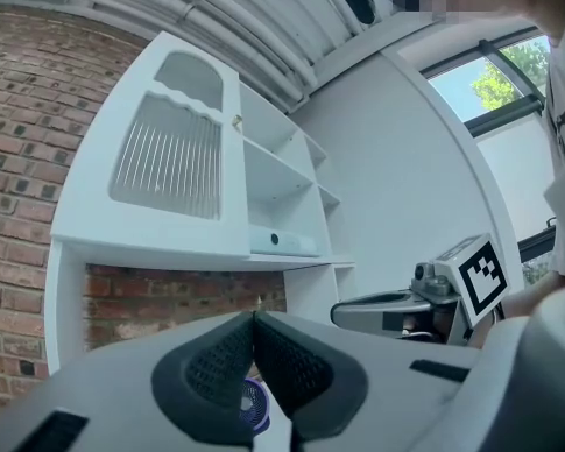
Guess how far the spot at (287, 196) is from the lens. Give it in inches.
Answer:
Approximately 32.1 in.
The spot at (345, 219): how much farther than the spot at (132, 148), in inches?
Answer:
It's 29.5 in farther away.
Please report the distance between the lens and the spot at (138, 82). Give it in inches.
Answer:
The spot at (138, 82) sits about 8.4 in away.
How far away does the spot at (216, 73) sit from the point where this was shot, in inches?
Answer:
Maybe 16.8 in.
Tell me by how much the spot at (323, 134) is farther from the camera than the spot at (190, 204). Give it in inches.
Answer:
Approximately 41.3 in.
